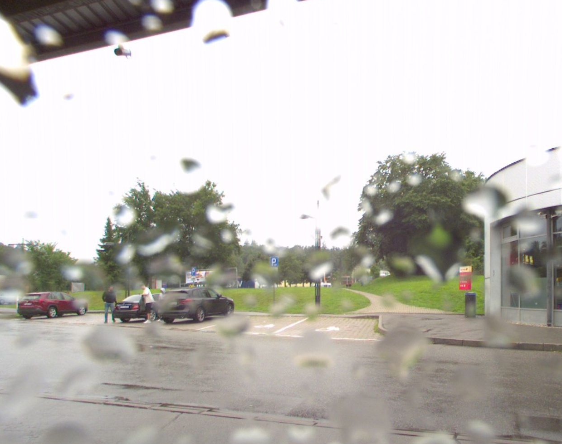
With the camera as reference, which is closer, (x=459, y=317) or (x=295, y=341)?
(x=295, y=341)

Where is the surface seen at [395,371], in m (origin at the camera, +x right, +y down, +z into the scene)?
(1.96, 2.52, 7.10)

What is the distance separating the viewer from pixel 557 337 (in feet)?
30.7

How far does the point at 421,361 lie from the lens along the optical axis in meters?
8.00

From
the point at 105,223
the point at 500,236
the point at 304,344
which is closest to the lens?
the point at 304,344

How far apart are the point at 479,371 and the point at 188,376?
5028 mm

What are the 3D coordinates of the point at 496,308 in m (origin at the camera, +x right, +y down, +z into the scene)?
(8.15, 3.16, 15.51)

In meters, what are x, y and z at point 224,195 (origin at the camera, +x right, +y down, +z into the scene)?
(-6.87, -3.09, 57.95)

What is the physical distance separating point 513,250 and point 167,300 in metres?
14.9

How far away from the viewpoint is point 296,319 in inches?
767

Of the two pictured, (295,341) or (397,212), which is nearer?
(295,341)

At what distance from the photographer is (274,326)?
56.7ft

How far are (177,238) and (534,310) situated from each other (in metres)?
45.6

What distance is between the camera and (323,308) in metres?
24.0

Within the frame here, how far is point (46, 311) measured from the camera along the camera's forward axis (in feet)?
94.7

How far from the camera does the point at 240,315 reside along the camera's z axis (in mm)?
23786

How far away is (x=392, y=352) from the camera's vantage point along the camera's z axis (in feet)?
30.4

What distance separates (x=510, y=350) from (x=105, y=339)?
19.7m

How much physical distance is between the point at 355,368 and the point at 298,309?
17.9 meters

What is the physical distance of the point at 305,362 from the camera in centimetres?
857

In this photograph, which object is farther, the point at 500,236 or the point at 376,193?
the point at 376,193

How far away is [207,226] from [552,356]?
49.3 metres

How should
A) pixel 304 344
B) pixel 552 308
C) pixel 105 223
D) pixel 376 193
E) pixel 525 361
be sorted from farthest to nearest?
pixel 105 223 > pixel 376 193 > pixel 552 308 > pixel 304 344 > pixel 525 361
